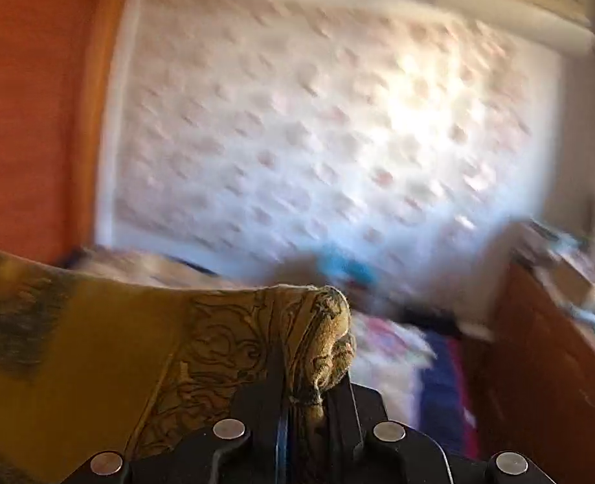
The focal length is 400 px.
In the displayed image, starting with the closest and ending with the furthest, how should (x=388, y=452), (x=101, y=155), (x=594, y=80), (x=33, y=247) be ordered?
(x=388, y=452)
(x=33, y=247)
(x=594, y=80)
(x=101, y=155)

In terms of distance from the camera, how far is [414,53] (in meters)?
1.830

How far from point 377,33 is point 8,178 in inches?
70.38

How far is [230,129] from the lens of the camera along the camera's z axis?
6.915 feet

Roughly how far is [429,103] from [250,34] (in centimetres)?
101.4

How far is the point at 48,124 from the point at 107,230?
138.5 cm

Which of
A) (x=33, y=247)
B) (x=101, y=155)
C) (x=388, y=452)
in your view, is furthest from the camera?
(x=101, y=155)

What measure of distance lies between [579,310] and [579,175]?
0.952 m

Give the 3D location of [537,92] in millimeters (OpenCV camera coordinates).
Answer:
(1275, -807, 1752)

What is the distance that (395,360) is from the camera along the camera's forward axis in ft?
4.252

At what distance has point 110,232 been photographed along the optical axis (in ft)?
7.920

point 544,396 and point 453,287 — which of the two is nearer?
point 544,396

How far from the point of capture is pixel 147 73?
6.844ft

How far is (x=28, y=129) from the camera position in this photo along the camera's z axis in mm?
1038

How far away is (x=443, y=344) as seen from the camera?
144.7 cm

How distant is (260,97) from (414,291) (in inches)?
53.11

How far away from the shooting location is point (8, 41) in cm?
82.0

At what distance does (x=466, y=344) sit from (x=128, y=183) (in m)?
2.194

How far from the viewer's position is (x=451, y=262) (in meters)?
2.071

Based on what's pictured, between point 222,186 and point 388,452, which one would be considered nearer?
point 388,452

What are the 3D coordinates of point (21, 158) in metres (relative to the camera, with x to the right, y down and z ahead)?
(-0.890, -0.272, 1.047)

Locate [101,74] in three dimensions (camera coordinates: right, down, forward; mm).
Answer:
(-981, -836, 1702)
